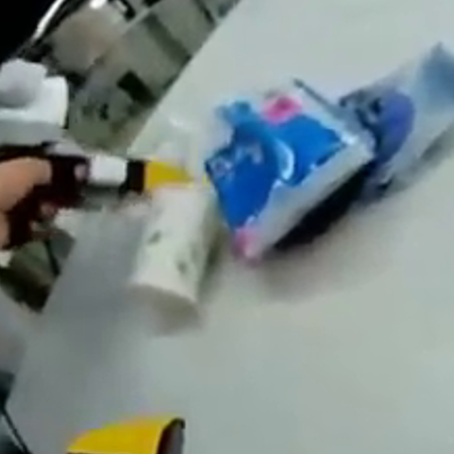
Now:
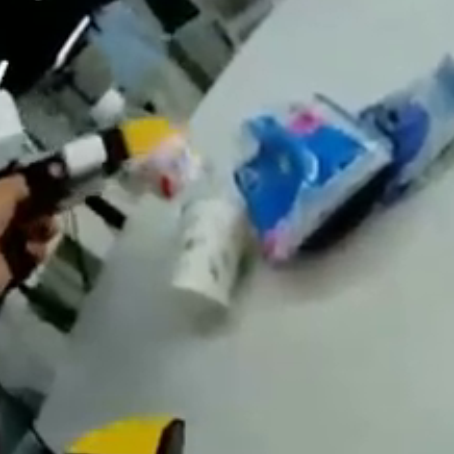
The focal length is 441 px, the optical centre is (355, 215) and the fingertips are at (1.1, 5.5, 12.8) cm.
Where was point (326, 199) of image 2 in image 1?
[302, 197]
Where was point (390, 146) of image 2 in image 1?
[371, 142]
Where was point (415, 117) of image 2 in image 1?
[400, 109]
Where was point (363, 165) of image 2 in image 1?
[342, 162]
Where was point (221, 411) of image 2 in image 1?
[198, 412]
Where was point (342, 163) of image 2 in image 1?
[320, 159]
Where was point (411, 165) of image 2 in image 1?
[393, 163]
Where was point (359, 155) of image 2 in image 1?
[338, 150]
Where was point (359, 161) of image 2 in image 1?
[338, 157]
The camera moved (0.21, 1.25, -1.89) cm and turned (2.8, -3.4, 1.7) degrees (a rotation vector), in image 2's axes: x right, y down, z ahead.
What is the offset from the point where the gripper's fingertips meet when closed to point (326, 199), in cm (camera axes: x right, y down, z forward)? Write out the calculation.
In image 1: (302, 197)
Lens distortion: small
With the camera's turn undone = (302, 197) rotated by (-2.8, 3.4, -1.7) degrees = (328, 220)
Parallax in y = 220 - 199 = 21 px
Pixels from centre = 220 - 215 = 5 px
Depth = (focal length * move down - pixels from centre * move ahead) / parallax = (441 * 1.25 - 5 * (-1.89)) / 21 = (551.25 - (-9.45)) / 21 = 560.7 / 21 = 26.7 cm
Right of the camera = (x - centre x) * depth / focal length = (326 - 355) * 26.7 / 441 = -1.8 cm
Down from the camera = (y - centre y) * depth / focal length = (199 - 215) * 26.7 / 441 = -1.0 cm
Offset = (right, down, depth) - fingertips = (-1.8, -1.0, 26.7) - (1.1, 5.5, 12.8) = (-2.9, -6.5, 13.9) cm
If I closed now, would that point be between the fingertips? no
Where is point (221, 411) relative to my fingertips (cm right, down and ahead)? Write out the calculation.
In image 1: (198, 412)
Lens distortion: too large to triangulate
Estimated depth ≈ 27.1 cm
Right of the camera ≈ -9.2 cm
Down from the camera ≈ 13.4 cm
Offset = (right, down, depth) - fingertips = (-9.2, 13.4, 27.1) - (1.1, 5.5, 12.8) = (-10.3, 7.9, 14.3) cm
If I closed now, would that point be between the fingertips? no
